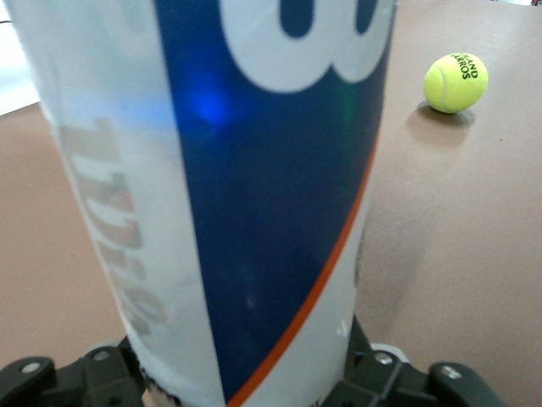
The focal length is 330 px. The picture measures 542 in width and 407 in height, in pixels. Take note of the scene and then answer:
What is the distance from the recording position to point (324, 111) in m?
0.060

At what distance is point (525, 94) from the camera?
0.451 metres

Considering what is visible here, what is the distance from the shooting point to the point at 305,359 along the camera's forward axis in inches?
3.43

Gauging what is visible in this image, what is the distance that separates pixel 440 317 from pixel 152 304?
195 millimetres

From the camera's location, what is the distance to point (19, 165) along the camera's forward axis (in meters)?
0.317

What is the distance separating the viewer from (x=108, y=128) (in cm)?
5.5

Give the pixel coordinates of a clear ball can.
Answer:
(254, 195)

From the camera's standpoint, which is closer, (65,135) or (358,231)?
(65,135)

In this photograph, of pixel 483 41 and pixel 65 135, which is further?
pixel 483 41

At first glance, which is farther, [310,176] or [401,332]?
[401,332]

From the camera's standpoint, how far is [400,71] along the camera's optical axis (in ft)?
1.652

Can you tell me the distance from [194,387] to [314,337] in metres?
0.034

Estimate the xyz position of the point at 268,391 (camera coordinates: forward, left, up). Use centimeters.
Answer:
(8.7, 0.1, -4.9)

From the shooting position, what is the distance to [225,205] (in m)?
0.060

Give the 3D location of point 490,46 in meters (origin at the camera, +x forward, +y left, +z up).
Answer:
(0.598, -0.399, 0.295)

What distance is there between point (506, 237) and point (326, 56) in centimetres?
27.1

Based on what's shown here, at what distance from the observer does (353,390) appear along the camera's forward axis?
0.087 meters

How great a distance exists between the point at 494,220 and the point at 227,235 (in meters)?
0.283
